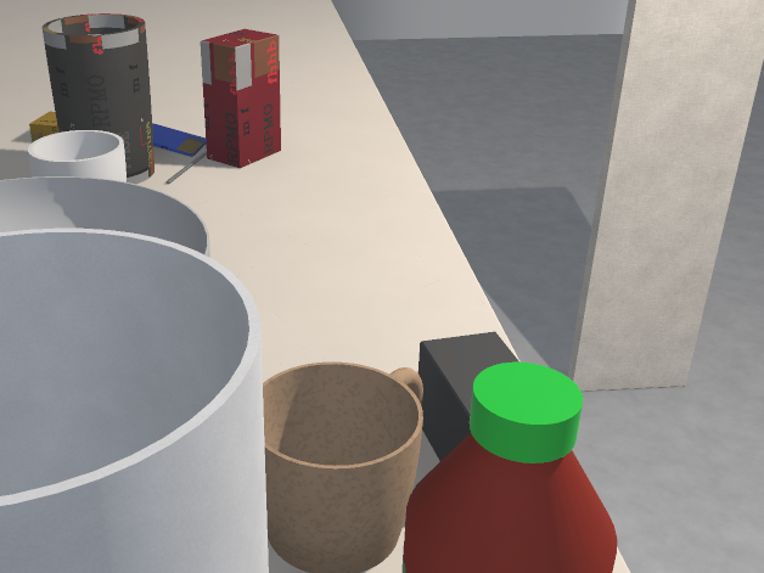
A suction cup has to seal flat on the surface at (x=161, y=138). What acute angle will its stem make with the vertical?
11 deg.
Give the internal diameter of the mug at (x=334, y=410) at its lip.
2.9 inches.
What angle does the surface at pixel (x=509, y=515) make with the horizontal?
60 deg.
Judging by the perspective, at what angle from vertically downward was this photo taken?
61 deg.
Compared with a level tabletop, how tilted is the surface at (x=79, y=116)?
89 deg.
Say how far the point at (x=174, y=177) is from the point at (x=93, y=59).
5.1 inches.
